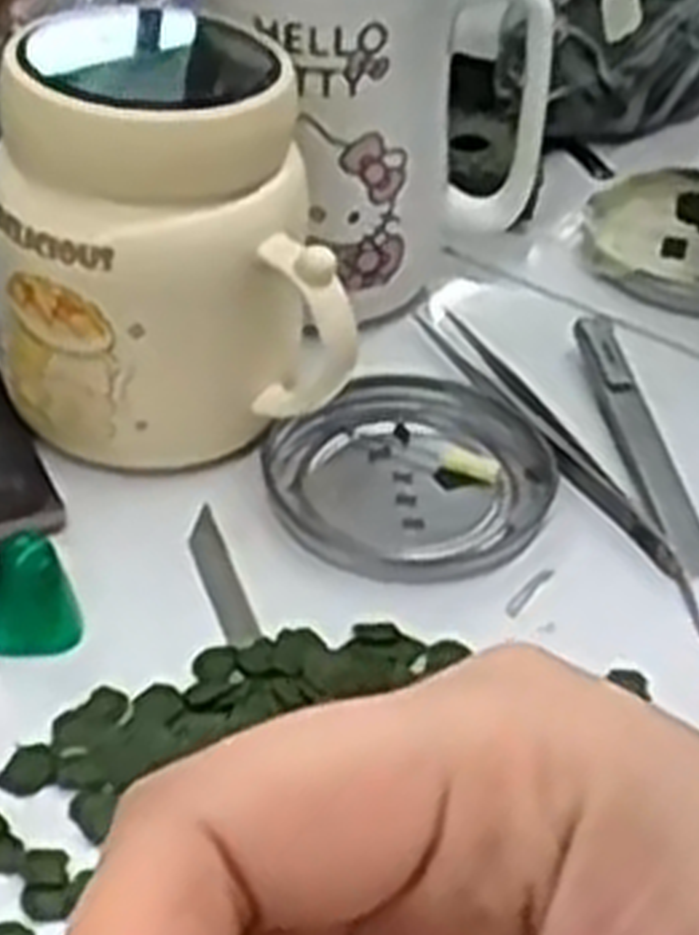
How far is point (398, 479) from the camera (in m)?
0.47
